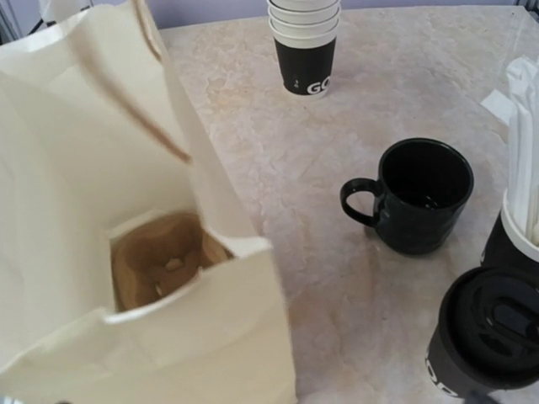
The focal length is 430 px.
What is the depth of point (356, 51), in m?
0.636
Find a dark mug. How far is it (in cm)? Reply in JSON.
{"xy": [422, 189], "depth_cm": 44.1}
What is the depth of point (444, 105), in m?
0.550
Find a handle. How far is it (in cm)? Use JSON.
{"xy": [360, 184], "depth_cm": 39.1}
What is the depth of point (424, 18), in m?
0.686
